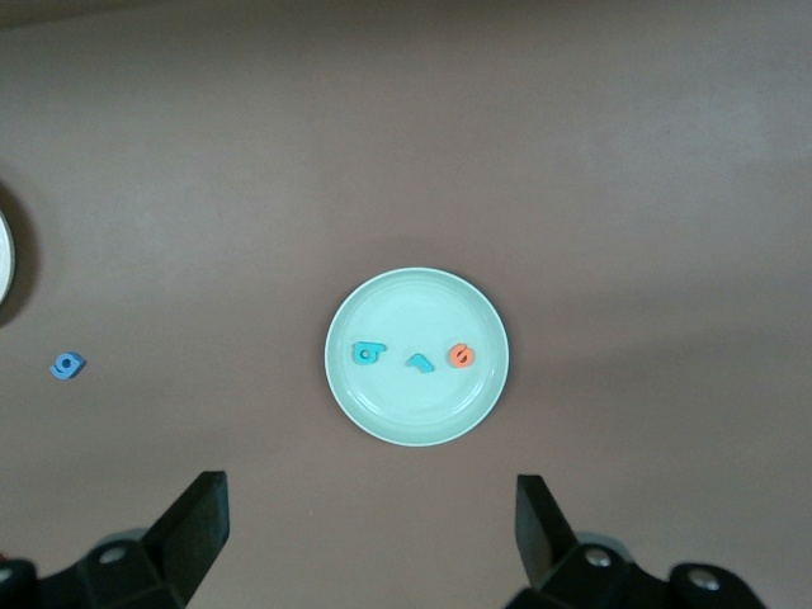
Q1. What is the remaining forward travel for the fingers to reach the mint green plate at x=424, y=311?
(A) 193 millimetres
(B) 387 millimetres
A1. B

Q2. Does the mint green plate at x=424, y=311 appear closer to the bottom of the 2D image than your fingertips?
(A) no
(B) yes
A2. A

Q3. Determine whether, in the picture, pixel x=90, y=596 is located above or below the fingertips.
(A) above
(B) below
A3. B

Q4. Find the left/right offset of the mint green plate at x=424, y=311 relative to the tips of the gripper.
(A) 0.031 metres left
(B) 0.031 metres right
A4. B

